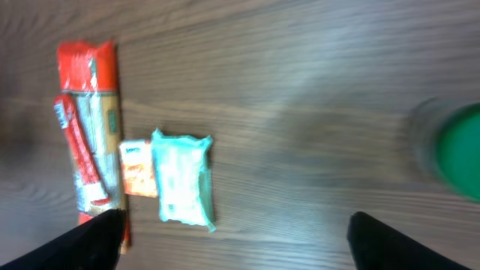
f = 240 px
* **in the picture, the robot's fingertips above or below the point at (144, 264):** Above.
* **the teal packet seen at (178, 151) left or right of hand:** Left.
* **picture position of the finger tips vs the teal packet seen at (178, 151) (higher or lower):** Lower.
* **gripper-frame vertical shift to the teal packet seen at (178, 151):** Down 6.9 cm.
